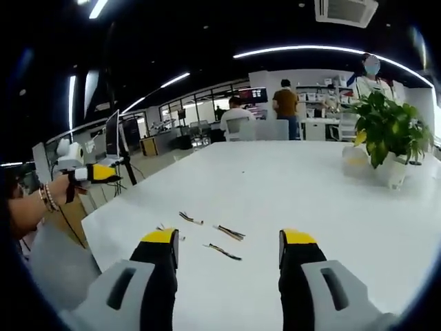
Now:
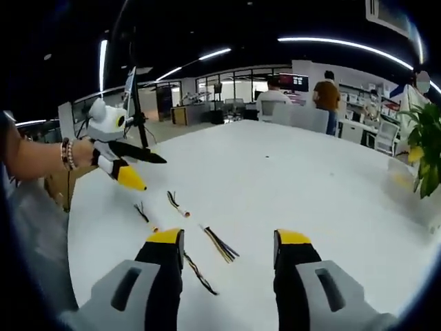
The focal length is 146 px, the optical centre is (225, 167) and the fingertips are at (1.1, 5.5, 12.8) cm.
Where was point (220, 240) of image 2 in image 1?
[231, 231]
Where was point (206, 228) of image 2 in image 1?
[219, 226]
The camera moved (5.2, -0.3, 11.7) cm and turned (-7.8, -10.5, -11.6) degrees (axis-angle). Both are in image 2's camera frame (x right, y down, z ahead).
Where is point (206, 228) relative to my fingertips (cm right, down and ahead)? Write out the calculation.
Same point in image 1: (219, 226)
Lens distortion: small
Corrected for the turn = (219, 226) rotated by (7.8, 10.5, 11.6) degrees = (236, 205)
Shift in x = 236 - 206 = 30 px
Pixels from centre = 236 - 225 = 11 px
Depth = (focal length · move right - pixels from centre · move ahead) / shift = (146 · 5.2 - 11 · 11.7) / 30 = (759.2 - 128.7) / 30 = 630.5 / 30 = 21.0 cm
Right of the camera ≈ -3.0 cm
Down from the camera ≈ 9.4 cm
From the fingertips = (right, down, depth) - fingertips = (-3.0, 9.4, 21.0) - (1.1, 5.5, 12.8) = (-4.1, 3.9, 8.2) cm
Would closing now pinch that exact spot? no
